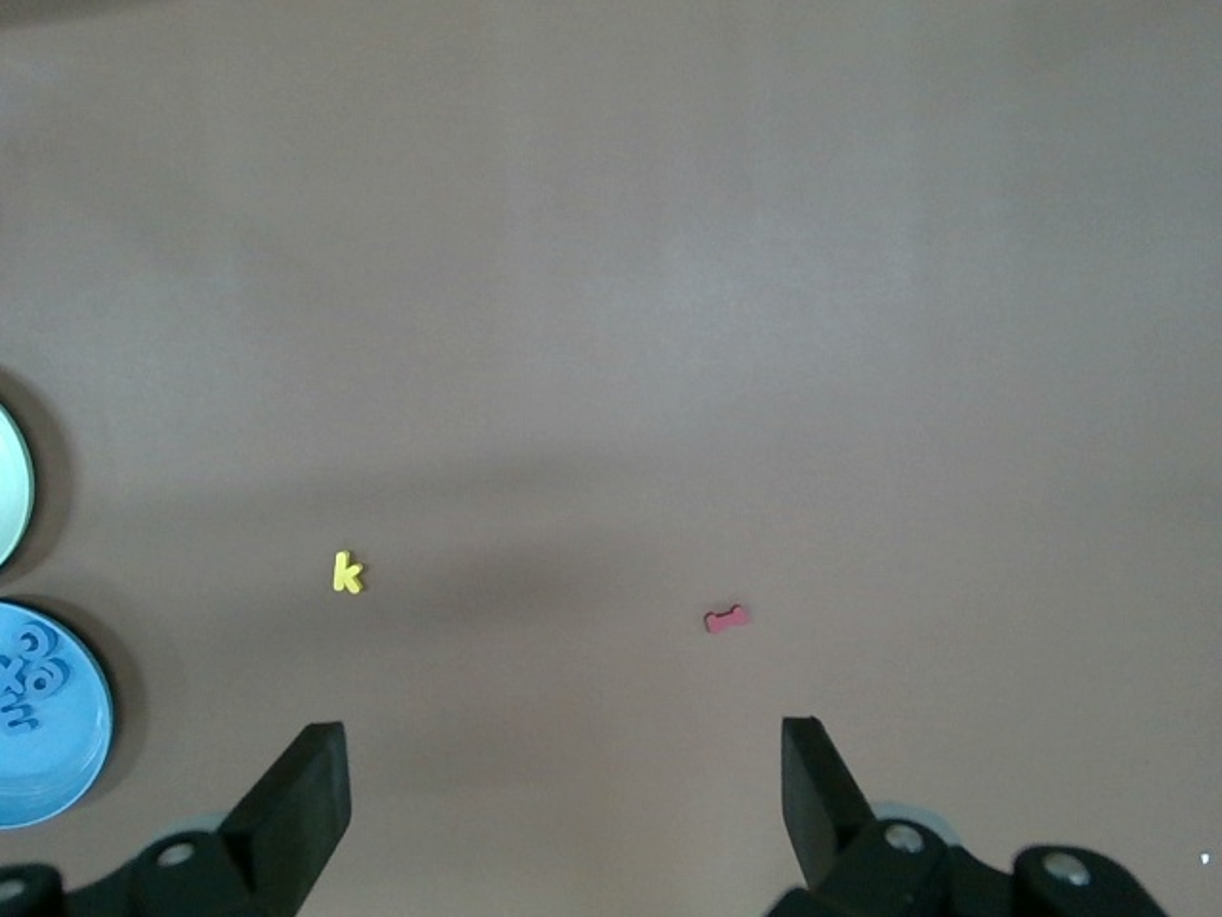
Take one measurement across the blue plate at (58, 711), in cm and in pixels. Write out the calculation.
True size ≈ 16.2 cm
Edges: (57, 623), (57, 814)
Size in pixels = 814 - 623 = 191 px
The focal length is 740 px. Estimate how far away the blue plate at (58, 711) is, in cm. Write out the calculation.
Distance = focal length * true size / size in pixels = 740 * 16.2 / 191 = 62.8 cm
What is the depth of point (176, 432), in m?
0.607
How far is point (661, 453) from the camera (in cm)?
60.5
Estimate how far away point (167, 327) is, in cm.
59.7
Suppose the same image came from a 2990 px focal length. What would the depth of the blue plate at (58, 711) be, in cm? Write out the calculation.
Distance = focal length * true size / size in pixels = 2990 * 16.2 / 191 = 253.6 cm
